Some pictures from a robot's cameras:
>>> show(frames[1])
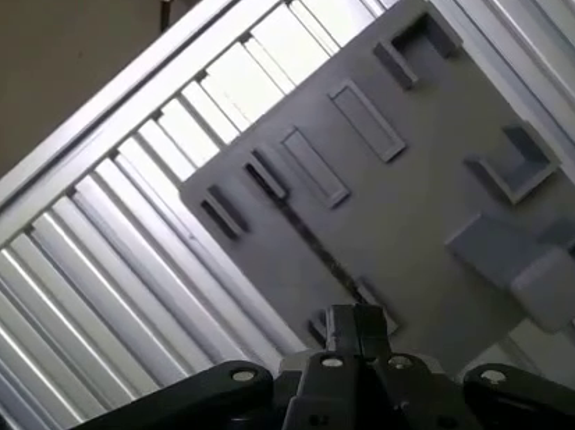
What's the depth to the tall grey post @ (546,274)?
226 mm or so.

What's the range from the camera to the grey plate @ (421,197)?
359 mm.

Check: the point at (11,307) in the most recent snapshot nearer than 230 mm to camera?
No.

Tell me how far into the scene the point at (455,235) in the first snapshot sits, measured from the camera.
It's roughly 362 mm from the lens.

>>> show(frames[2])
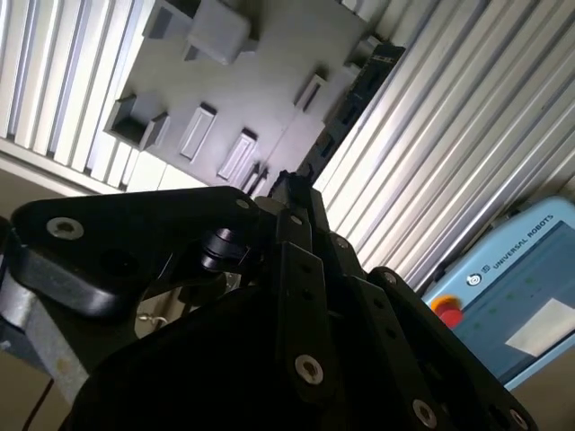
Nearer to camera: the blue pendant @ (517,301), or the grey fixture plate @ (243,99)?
The grey fixture plate.

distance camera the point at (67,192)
The camera is 395 mm from the point at (67,192).

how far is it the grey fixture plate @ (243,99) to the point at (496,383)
317 mm or so.

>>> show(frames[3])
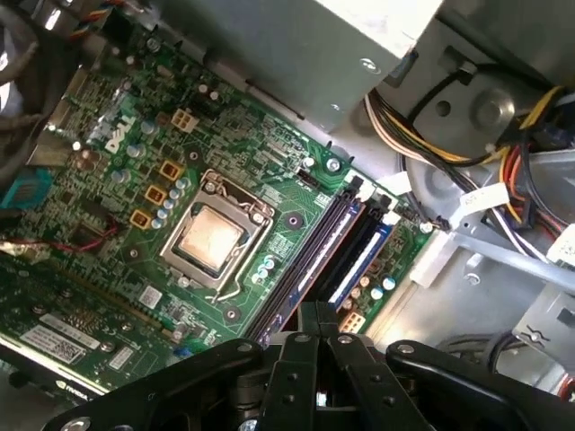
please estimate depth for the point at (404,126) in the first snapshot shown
353 mm.

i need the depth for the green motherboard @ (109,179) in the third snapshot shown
The camera is 225 mm from the green motherboard @ (109,179) in the third snapshot shown.

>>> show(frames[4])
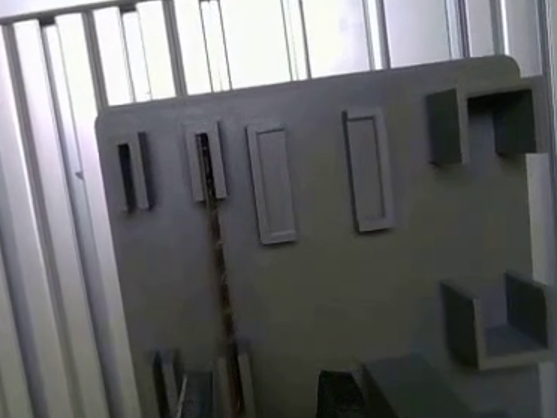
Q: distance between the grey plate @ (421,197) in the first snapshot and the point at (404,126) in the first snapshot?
Around 49 mm.

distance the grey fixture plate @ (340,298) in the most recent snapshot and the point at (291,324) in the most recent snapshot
Straight line: 28 mm.

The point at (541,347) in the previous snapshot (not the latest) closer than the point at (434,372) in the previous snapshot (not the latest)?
No.

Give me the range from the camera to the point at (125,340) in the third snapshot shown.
I'd estimate 201 mm.

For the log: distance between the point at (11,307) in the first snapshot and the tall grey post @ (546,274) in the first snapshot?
Close to 345 mm.

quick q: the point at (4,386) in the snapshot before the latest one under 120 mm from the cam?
No.

